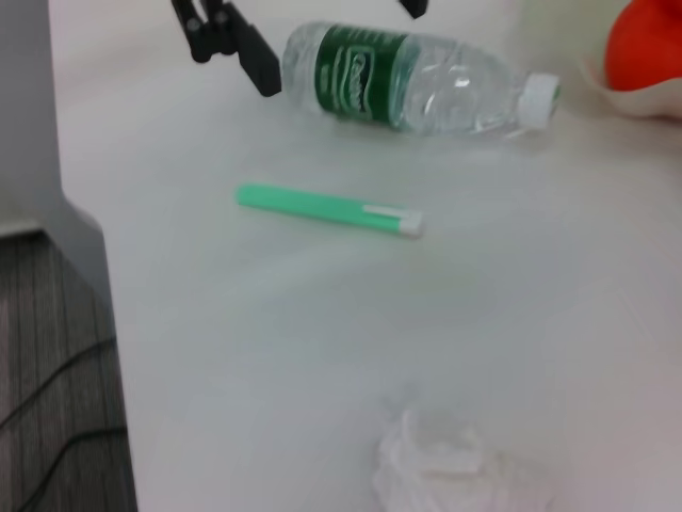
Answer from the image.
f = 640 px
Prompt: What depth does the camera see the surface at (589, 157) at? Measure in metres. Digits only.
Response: 0.401

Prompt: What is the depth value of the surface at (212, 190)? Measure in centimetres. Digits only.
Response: 43.8

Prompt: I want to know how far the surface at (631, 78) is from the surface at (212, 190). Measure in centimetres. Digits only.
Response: 27.6

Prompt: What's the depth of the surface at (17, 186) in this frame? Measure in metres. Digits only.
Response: 0.913

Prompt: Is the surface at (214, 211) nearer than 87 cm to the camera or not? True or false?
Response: true

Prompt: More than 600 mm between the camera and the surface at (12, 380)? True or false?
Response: true

